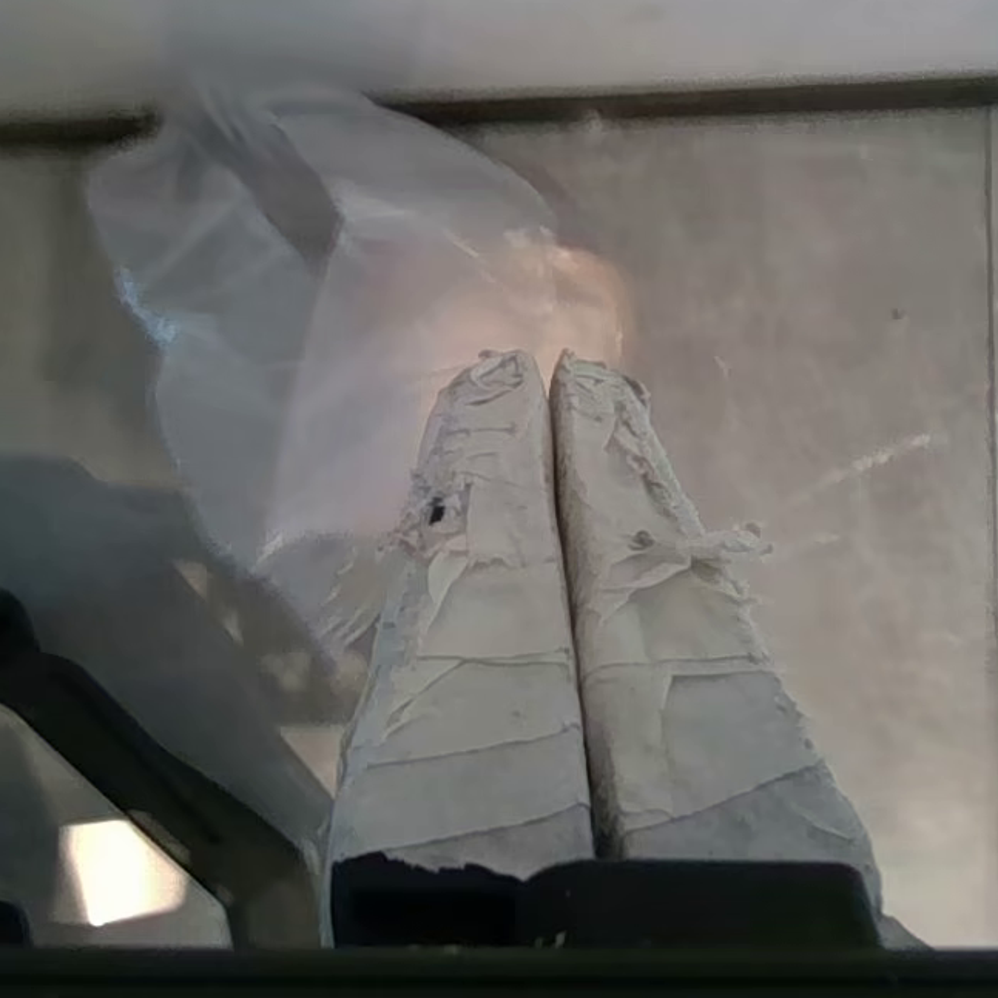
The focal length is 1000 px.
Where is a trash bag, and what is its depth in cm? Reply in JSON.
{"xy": [340, 255], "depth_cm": 50.9}
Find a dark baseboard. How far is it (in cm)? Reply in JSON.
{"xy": [586, 105], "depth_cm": 70.6}
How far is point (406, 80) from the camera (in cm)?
64.8
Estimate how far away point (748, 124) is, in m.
0.712
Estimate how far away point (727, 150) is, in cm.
71.3
